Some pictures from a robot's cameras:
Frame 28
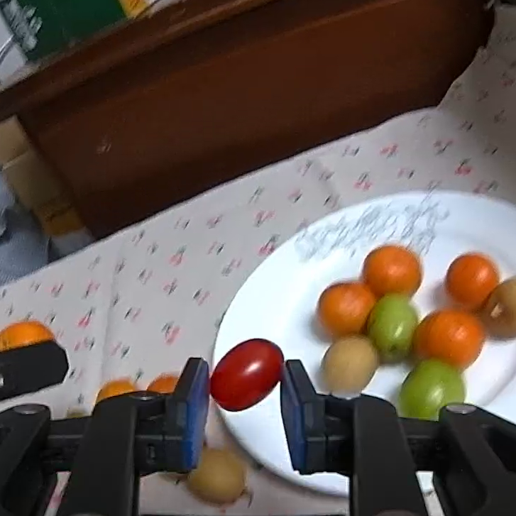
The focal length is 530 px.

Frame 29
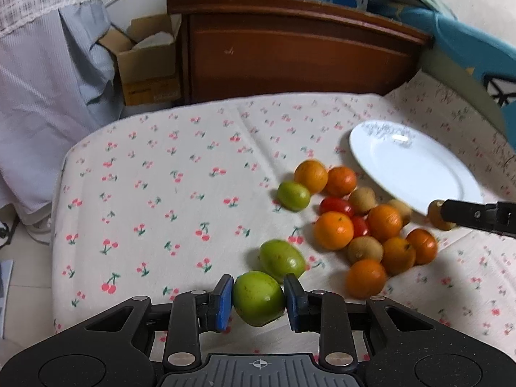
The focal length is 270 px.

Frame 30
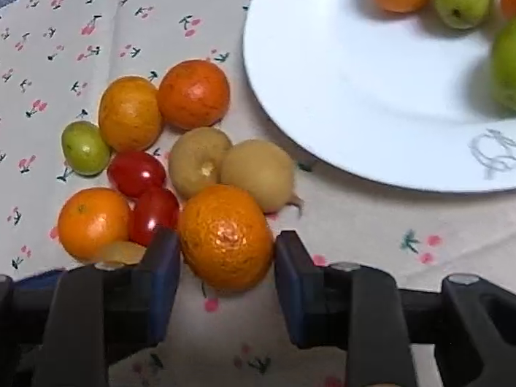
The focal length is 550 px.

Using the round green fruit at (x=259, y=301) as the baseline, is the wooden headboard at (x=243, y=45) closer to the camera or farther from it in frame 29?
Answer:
farther
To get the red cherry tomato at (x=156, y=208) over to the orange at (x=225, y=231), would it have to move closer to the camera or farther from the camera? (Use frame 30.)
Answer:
closer
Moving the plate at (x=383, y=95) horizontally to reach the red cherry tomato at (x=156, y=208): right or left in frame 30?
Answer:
left
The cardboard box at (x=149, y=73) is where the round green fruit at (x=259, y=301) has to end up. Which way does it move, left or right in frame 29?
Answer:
left
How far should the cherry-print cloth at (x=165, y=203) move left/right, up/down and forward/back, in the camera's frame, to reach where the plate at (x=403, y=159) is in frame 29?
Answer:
283 mm right; 65 mm up; 84 mm forward
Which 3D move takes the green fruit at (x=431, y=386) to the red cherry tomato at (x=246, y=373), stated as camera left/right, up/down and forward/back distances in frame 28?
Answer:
79 mm left; 24 mm up; 67 mm back
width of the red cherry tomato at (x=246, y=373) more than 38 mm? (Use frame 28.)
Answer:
no
